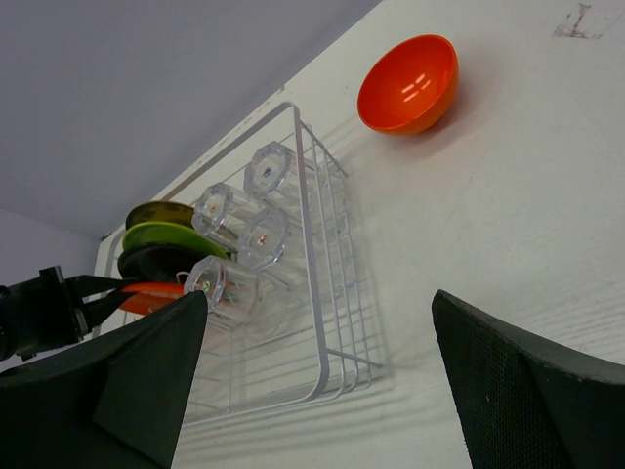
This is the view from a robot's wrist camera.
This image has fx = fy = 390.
in this photo, which way does the bowl near <408, 88> have to slide to end up at the black plate near <152, 261>: right or left?
(a) left
(b) right
a
Determine whether the gripper fingers lie to the left or right of the green plate near <150, 232> in image coordinates.
(a) left
(b) right
b
Which side of the image would the orange plate near <152, 295> move toward on its way to the bowl near <408, 88>, the left or the right?
(a) right
(b) left
a
Ignoring left and right, is the black plate near <152, 261> up or down from the bowl near <408, 88> in the picture?
(a) up
(b) down
b
If the robot picked up the green plate near <150, 232>, which way would it have to carry it in the image to reach the bowl near <408, 88>, down or up?
(a) up
(b) down
a
